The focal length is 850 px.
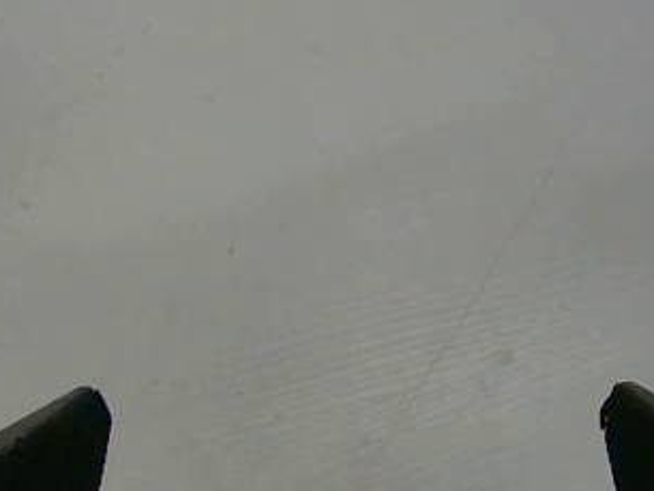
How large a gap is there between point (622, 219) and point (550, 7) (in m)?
0.098

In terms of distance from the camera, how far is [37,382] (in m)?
0.338

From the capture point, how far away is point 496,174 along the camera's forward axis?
33.9cm

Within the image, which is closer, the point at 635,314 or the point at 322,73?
the point at 635,314

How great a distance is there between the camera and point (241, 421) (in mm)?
323

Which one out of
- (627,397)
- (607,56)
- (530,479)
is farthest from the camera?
(607,56)

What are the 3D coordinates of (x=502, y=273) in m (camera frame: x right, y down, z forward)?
(0.069, 0.011, 0.326)

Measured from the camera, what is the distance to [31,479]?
11.6 centimetres

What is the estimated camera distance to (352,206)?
342mm

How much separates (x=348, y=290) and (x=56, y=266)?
0.122 meters

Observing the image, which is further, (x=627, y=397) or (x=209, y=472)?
(x=209, y=472)

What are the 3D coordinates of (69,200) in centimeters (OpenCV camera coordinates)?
(-10.8, -1.9, 36.0)

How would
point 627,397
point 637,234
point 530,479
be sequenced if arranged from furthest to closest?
point 637,234 > point 530,479 > point 627,397

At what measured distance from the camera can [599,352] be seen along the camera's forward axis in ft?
1.025

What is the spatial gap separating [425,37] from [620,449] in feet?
0.831

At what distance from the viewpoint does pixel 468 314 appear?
0.323 meters

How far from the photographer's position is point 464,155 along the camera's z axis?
343 mm

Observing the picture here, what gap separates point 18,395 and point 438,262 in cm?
17.5

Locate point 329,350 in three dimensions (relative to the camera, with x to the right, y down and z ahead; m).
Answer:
(0.001, 0.041, 0.327)

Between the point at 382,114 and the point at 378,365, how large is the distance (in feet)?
0.343

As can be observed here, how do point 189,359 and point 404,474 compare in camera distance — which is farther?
point 189,359

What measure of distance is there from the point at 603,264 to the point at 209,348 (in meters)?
0.157

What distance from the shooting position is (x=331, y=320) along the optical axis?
33.0 cm
